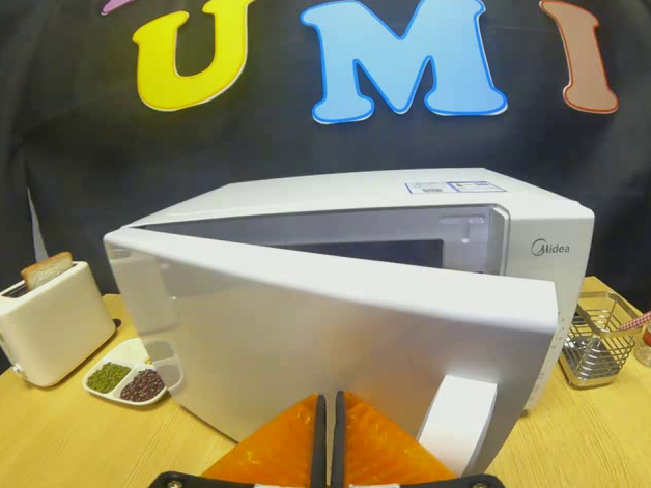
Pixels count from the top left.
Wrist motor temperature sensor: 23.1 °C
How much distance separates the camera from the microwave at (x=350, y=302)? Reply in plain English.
Seen from the camera, the microwave at (x=350, y=302) lies at a depth of 0.12 m.

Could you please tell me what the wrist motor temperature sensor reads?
23.1 °C

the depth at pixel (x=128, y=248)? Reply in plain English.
The depth at pixel (x=128, y=248) is 0.22 m.

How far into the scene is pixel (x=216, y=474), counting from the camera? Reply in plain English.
Pixel (x=216, y=474) is at a depth of 0.07 m.

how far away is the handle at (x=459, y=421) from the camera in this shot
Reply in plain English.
The depth at the handle at (x=459, y=421) is 0.09 m.

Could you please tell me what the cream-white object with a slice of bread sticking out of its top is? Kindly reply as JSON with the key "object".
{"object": "toaster"}

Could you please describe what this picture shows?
A gripper with orange fingers is in front of a white microwave with its door partly open, on a wooden table with a toaster, a divided dish and a wire basket, against a dark backdrop with colorful letters.

